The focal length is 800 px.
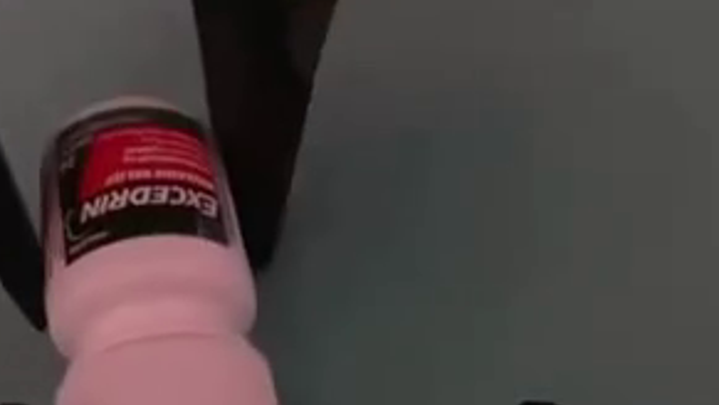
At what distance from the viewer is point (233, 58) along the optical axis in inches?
5.70

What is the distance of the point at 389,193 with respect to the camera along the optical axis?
164 mm

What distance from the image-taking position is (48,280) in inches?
5.29

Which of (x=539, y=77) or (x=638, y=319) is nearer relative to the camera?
(x=638, y=319)

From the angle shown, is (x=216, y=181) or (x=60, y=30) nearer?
(x=216, y=181)

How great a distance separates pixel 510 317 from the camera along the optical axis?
14.4cm

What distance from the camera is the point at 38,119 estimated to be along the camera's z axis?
191 mm

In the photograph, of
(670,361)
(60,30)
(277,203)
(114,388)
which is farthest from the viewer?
(60,30)

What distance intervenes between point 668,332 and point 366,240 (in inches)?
2.10

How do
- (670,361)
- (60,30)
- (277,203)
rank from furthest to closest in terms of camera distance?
(60,30) → (277,203) → (670,361)

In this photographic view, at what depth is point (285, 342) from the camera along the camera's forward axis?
146 mm

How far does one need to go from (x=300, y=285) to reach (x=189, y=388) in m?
0.04

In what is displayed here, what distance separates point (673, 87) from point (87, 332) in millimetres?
120

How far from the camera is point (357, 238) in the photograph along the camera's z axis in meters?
0.16

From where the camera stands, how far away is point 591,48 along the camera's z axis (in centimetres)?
17.9

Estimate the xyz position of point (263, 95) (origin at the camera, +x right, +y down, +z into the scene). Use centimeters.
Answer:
(-1.8, -1.9, 14.5)

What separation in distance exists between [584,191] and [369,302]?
0.04m

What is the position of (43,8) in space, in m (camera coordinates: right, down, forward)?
(-0.087, -0.054, 0.217)

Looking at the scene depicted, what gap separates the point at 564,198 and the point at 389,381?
0.05 meters

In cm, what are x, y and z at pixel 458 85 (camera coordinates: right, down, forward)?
(2.0, -2.4, 17.8)

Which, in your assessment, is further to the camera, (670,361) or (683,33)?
(683,33)

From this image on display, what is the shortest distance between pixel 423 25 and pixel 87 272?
0.10 m

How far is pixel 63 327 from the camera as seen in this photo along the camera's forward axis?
12.7 cm
